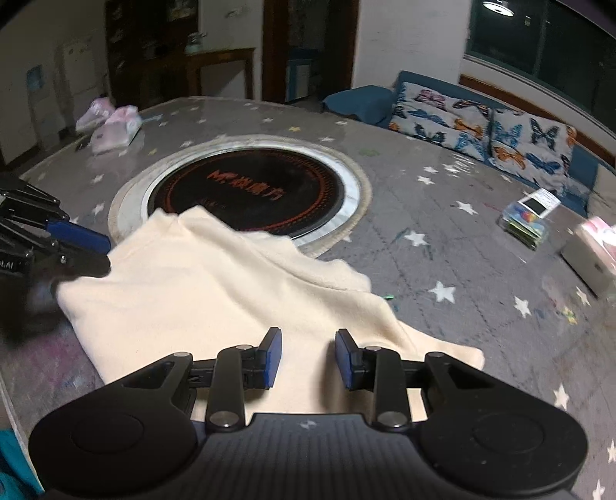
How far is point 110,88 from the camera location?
2889 millimetres

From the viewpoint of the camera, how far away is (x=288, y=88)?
279.5 centimetres

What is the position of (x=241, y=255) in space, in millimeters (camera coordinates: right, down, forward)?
(-45, -7, 192)

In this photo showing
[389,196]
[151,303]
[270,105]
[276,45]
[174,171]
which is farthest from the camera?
[276,45]

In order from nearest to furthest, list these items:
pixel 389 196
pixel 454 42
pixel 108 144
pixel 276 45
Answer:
pixel 389 196, pixel 108 144, pixel 454 42, pixel 276 45

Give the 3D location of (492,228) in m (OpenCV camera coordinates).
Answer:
(0.224, -0.046, 0.292)

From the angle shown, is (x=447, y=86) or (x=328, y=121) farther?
(x=447, y=86)

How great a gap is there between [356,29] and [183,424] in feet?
7.61

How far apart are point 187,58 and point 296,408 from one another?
7.653 ft

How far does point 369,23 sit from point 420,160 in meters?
1.90

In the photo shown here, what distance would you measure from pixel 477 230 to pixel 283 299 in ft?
0.81

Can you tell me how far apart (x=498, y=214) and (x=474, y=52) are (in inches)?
98.92

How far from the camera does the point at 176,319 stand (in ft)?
0.51

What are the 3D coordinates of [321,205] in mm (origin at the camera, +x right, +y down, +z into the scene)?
(15, -66, 304)

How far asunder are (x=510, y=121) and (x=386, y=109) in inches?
31.83

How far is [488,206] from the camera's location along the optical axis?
0.33 meters

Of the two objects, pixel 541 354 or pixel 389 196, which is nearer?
pixel 541 354

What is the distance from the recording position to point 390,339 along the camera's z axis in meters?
0.15

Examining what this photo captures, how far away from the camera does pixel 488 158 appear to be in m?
1.38

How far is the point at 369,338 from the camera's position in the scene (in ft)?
0.51

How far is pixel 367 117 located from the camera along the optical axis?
1.27 meters

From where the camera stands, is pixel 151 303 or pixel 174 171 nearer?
pixel 151 303

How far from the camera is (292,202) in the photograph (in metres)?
0.30
